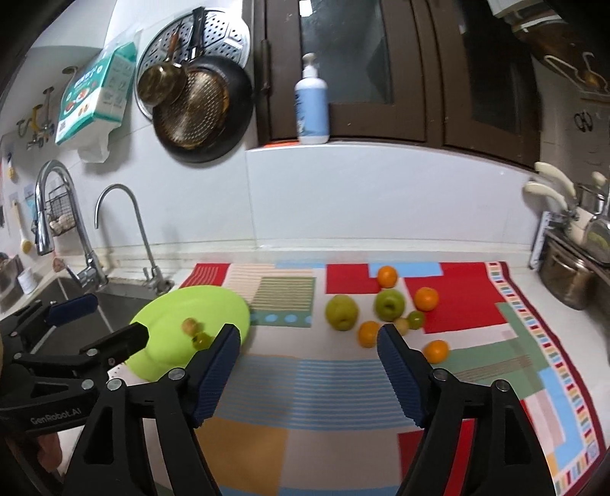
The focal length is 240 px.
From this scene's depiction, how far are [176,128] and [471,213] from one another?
2.056ft

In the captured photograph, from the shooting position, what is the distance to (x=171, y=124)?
334 mm

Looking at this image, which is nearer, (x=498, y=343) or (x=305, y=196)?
(x=498, y=343)

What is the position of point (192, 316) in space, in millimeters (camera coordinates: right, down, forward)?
(-196, 91, 356)

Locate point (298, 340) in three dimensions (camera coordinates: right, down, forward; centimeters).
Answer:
(-1.4, 11.0, 31.8)

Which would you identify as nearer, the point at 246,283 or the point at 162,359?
the point at 162,359

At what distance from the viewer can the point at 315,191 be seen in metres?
0.43

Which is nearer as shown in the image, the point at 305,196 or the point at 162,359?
the point at 162,359

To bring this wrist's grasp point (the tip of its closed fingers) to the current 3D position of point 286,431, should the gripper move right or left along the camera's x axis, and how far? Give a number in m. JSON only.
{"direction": "left", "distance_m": 0.024}

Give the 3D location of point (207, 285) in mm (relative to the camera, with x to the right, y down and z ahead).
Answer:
(-188, 44, 408)

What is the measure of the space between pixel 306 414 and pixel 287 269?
11.78 inches

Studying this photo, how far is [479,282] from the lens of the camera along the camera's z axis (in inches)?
15.50

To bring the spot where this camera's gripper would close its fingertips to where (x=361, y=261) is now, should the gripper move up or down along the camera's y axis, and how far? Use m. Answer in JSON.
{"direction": "up", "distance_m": 0.038}

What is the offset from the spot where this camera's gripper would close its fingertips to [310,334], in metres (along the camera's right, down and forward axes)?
(0.002, 0.066, 0.199)

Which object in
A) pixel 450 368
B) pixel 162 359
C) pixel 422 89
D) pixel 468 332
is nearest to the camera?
pixel 450 368

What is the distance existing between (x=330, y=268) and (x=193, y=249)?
0.32 metres

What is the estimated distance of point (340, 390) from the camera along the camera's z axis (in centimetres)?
24.2

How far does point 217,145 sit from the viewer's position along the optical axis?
37.3 cm

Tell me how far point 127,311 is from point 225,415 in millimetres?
371

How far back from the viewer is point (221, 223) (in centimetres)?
47.8

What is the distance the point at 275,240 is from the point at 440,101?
48.8 cm

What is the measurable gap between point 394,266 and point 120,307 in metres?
0.63

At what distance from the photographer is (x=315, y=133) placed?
38.6cm

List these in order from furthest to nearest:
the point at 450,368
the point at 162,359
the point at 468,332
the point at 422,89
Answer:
1. the point at 422,89
2. the point at 468,332
3. the point at 162,359
4. the point at 450,368

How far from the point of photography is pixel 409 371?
7.6cm

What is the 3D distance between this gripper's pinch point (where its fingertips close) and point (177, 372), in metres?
0.08

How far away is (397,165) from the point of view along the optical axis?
39.1 cm
